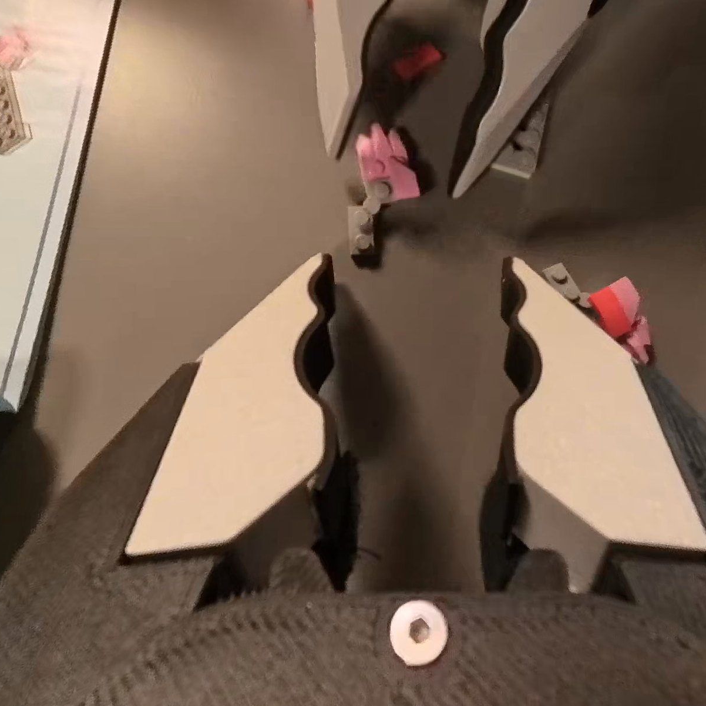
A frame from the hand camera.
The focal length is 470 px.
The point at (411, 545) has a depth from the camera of 0.150 m.
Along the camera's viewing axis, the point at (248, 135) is 0.162 m out.
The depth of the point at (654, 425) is 0.074 m.
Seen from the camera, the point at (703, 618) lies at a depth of 0.052 m.
